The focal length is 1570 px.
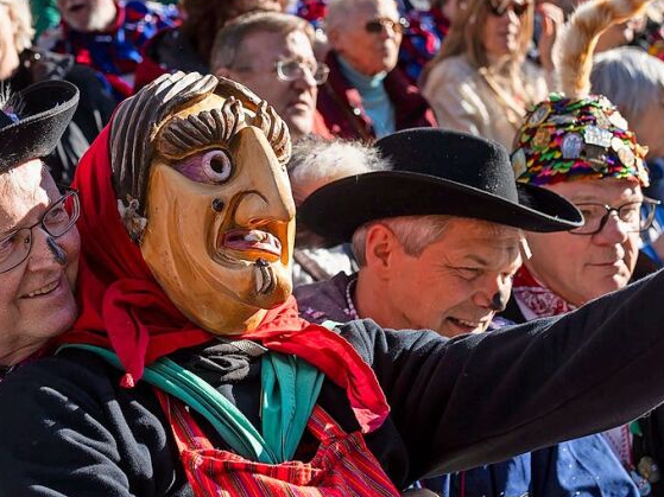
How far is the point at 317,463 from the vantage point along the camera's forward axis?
7.12 feet

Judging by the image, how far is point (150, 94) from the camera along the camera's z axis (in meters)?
2.26

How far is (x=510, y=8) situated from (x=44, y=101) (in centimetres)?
325

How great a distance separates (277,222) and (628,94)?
9.56ft

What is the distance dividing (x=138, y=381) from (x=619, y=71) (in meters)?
3.15

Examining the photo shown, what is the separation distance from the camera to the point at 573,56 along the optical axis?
4.50 meters

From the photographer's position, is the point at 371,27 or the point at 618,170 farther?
the point at 371,27

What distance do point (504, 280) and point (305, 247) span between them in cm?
58

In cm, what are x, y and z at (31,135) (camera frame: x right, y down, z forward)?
(-45, -17, 234)

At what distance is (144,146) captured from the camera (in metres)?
2.23

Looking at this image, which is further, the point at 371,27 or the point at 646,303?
the point at 371,27

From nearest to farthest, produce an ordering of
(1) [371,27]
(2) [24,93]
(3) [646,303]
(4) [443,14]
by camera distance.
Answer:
1. (3) [646,303]
2. (2) [24,93]
3. (1) [371,27]
4. (4) [443,14]

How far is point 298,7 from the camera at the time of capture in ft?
21.9

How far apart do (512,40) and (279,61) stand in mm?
1390

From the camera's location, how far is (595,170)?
3.45m

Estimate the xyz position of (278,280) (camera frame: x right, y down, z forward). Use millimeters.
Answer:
(-76, 46, 2241)

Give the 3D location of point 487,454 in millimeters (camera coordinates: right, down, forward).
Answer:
(231, 307, 2323)

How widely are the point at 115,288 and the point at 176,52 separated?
3.00 m

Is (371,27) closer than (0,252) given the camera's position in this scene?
No

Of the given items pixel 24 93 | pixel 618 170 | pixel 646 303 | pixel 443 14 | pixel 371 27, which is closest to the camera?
pixel 646 303

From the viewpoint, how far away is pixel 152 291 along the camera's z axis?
2249 mm

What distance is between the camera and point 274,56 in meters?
4.46

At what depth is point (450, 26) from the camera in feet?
18.8
